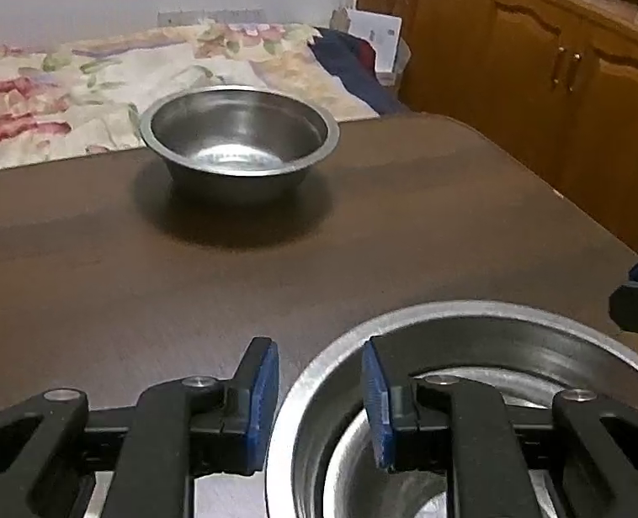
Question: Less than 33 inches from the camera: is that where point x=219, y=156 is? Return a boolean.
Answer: True

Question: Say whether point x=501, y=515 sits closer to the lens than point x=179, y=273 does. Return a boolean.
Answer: True

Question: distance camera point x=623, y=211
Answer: About 51.9 inches.

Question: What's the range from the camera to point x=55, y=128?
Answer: About 37.7 inches.

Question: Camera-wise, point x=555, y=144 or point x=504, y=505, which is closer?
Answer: Point x=504, y=505.

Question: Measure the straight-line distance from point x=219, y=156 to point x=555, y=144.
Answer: About 49.7 inches.

